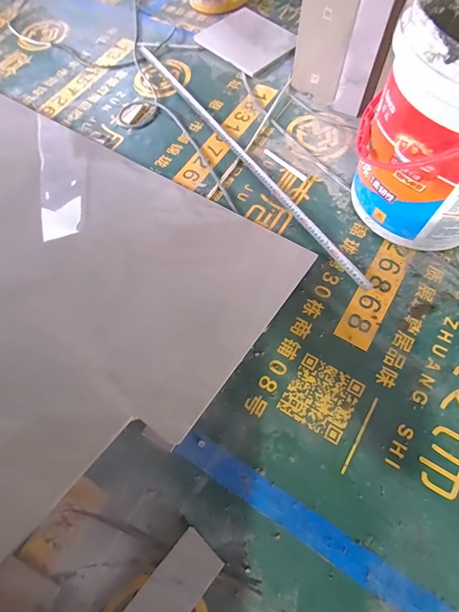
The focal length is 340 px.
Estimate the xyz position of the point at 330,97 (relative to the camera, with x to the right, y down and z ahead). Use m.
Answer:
(0.260, -0.539, 0.871)

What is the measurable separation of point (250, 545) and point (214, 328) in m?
0.33

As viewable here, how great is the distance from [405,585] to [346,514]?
11.1cm

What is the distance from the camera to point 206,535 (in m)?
0.52

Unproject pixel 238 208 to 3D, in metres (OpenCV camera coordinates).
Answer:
(0.021, -0.222, 0.766)

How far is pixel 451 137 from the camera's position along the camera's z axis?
0.48 metres

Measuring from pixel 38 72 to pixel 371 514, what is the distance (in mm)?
1393

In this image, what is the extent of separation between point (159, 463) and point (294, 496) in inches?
8.71

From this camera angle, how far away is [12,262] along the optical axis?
25.59 inches

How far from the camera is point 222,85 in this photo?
37.35 inches

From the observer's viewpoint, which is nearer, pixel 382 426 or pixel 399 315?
pixel 382 426

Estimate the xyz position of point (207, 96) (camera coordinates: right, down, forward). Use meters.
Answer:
(-0.061, -0.576, 0.927)

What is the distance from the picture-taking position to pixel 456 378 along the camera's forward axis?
0.58m

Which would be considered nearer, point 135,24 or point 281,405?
point 281,405

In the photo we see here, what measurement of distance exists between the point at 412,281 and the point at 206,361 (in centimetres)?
44.6

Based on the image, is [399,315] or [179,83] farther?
[179,83]

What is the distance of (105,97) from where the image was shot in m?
0.95

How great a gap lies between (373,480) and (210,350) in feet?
1.08

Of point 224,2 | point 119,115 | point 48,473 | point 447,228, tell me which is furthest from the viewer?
point 224,2

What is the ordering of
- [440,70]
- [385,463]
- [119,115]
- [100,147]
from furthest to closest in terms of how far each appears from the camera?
[119,115] > [100,147] > [385,463] > [440,70]

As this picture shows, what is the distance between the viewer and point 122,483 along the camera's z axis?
53.5 centimetres

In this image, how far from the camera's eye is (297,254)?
27.11 inches

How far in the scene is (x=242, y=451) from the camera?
0.56 metres
